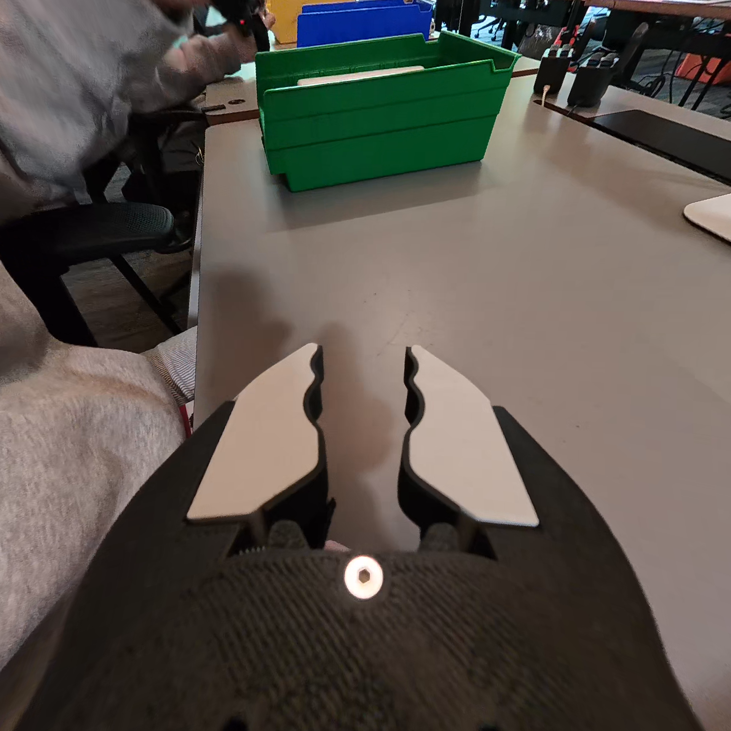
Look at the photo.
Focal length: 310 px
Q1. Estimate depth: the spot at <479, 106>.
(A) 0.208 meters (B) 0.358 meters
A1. (B) 0.358 meters

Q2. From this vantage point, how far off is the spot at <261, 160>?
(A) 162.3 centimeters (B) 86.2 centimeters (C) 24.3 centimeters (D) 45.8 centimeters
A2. (D) 45.8 centimeters

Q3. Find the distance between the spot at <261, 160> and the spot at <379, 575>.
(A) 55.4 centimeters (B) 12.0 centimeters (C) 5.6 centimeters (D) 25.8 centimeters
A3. (A) 55.4 centimeters

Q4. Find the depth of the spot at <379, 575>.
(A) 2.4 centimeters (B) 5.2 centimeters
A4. (B) 5.2 centimeters

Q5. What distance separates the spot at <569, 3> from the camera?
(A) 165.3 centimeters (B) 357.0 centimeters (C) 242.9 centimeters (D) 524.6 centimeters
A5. (A) 165.3 centimeters

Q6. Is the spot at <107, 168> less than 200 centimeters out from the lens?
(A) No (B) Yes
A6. (B) Yes

